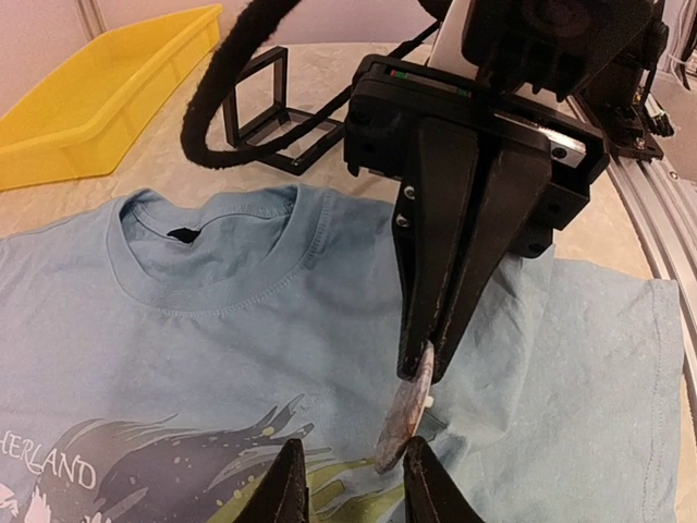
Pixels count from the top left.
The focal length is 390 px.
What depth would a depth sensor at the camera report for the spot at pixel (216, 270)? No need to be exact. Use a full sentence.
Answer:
The distance from the camera to the spot at pixel (216, 270) is 23 cm.
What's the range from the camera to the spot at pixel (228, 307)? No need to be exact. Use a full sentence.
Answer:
The camera depth at the spot at pixel (228, 307) is 21 cm.
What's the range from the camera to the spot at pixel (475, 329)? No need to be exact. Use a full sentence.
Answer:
The estimated depth of the spot at pixel (475, 329) from the camera is 18 cm.
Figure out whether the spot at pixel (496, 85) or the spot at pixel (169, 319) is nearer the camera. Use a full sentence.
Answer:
Between the spot at pixel (169, 319) and the spot at pixel (496, 85), the one that comes first in depth is the spot at pixel (496, 85).
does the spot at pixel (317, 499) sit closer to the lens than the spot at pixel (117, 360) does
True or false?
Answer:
true
